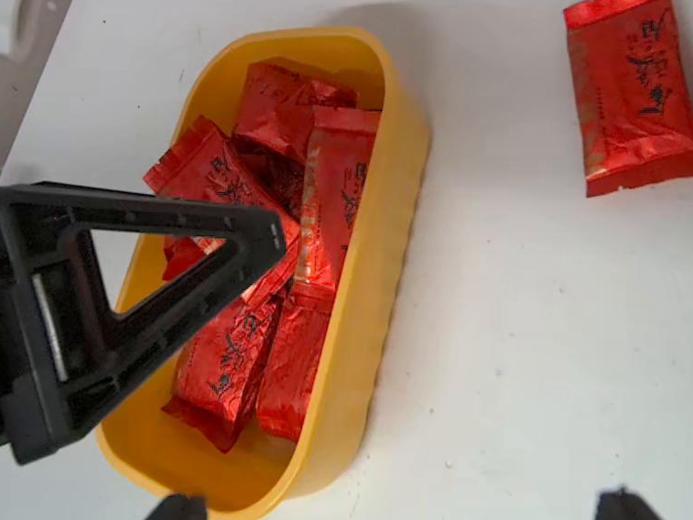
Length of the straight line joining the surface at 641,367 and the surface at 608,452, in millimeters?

37 mm

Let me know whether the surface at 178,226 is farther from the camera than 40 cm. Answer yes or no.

no

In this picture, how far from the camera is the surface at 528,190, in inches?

The camera is 12.6 in from the surface at 528,190.

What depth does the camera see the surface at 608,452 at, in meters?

Looks like 0.274 m.

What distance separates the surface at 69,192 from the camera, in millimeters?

Roughly 168 mm.

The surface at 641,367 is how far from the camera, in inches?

10.7 in.

